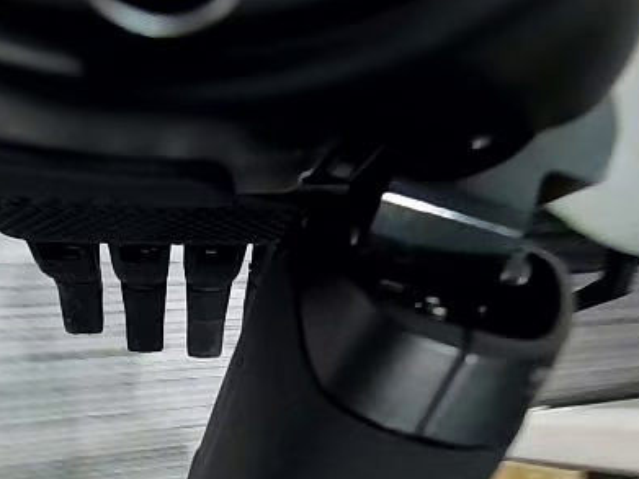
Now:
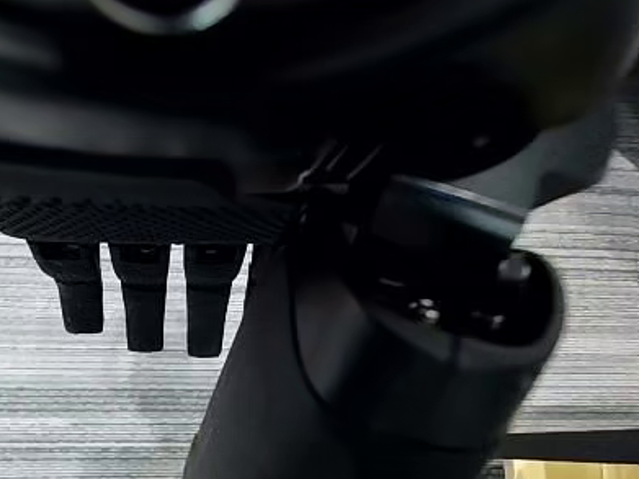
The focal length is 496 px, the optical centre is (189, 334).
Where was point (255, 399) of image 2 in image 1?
on the gripper
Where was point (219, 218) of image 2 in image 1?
on the gripper
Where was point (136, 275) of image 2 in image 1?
on the gripper
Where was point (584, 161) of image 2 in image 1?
on the gripper
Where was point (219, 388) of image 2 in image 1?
on the gripper
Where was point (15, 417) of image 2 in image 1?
out of view
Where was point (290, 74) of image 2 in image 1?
on the gripper
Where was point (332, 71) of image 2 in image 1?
on the gripper
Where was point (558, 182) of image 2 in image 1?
on the gripper
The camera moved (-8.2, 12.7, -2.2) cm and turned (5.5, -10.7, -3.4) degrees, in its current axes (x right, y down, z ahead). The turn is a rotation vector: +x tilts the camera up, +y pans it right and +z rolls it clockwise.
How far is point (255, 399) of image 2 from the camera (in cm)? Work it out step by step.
Match in image 1: it moves with the camera, so can't triangulate
Estimated depth ≈ 6.8 cm
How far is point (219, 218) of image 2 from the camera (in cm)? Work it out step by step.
Match in image 1: it moves with the camera, so can't triangulate
Estimated depth ≈ 7.2 cm
